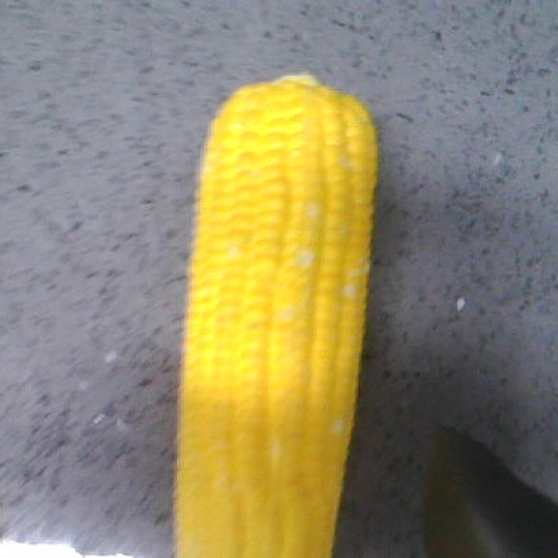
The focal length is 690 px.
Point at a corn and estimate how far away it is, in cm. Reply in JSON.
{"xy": [283, 216], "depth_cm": 18.1}
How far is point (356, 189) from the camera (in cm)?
18.8
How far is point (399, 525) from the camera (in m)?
0.217
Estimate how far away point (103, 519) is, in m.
0.214
